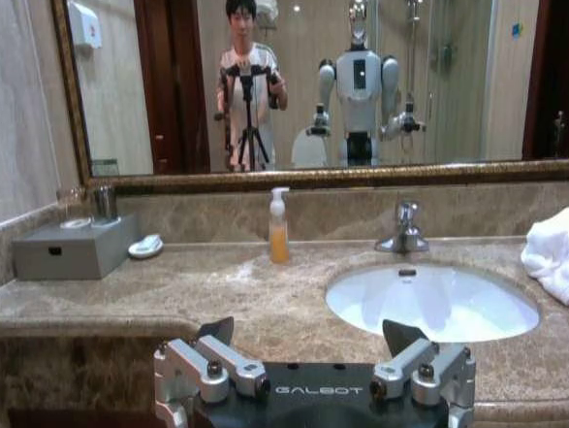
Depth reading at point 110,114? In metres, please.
around 1.36 m
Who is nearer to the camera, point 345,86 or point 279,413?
point 279,413
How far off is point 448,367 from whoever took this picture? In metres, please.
around 0.12 m
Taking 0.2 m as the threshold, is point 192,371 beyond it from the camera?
nope
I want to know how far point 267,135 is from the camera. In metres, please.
around 1.97 m
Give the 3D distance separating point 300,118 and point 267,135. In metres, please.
around 1.35 m
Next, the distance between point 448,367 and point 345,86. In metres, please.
around 1.54 m
